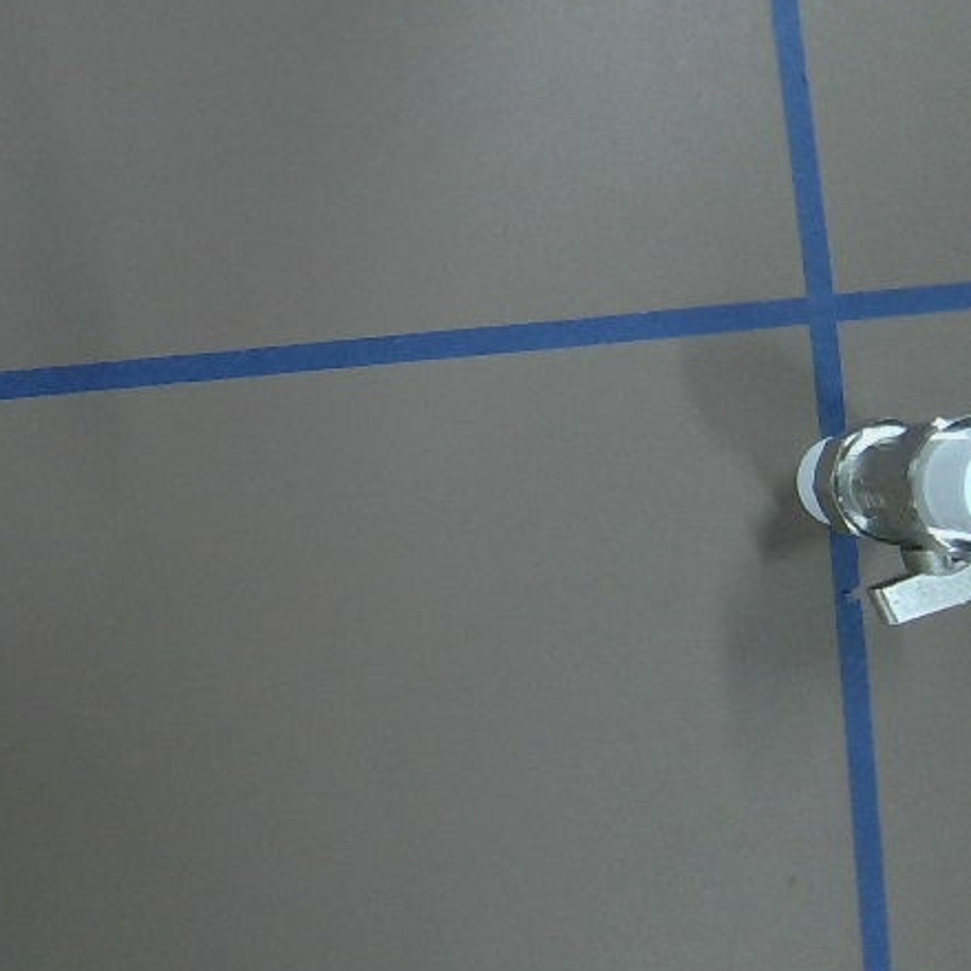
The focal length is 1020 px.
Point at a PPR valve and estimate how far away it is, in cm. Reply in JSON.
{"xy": [943, 491], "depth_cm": 32.0}
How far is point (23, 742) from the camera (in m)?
0.369
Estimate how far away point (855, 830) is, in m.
0.367
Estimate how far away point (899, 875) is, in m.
0.366
